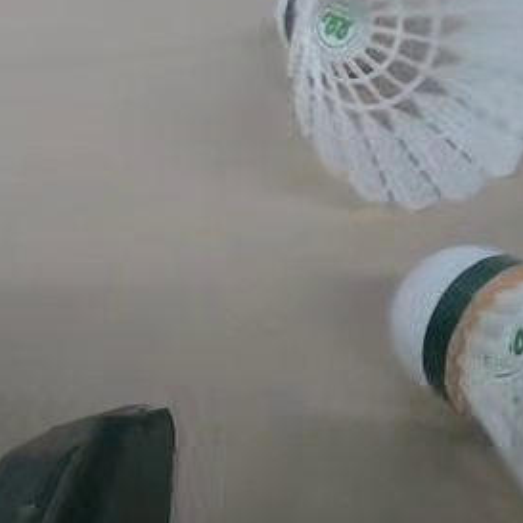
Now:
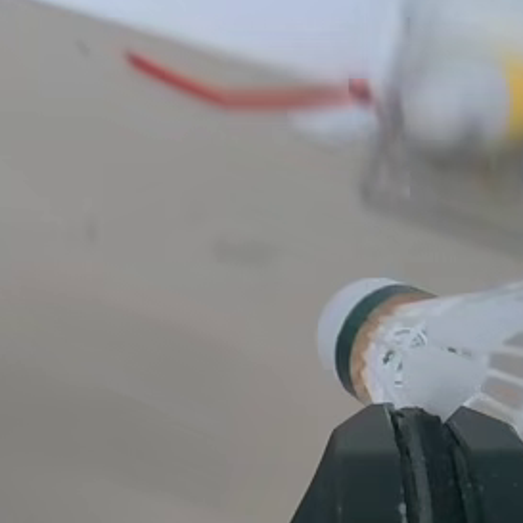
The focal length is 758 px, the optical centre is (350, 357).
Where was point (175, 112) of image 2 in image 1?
out of view
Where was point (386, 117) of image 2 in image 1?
out of view
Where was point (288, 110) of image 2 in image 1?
out of view
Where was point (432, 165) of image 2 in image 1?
out of view
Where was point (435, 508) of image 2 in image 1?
on the gripper
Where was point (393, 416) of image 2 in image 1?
on the gripper
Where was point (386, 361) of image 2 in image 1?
moved
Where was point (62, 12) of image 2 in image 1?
out of view
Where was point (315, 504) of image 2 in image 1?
on the gripper
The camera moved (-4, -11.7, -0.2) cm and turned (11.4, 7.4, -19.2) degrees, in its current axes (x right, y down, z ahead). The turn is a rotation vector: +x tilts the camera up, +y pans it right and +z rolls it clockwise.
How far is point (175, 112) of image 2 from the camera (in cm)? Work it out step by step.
Match in image 1: out of view, so can't triangulate
Depth ~ 43.9 cm
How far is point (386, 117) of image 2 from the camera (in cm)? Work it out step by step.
Match in image 1: out of view, so can't triangulate
Depth ~ 42.4 cm
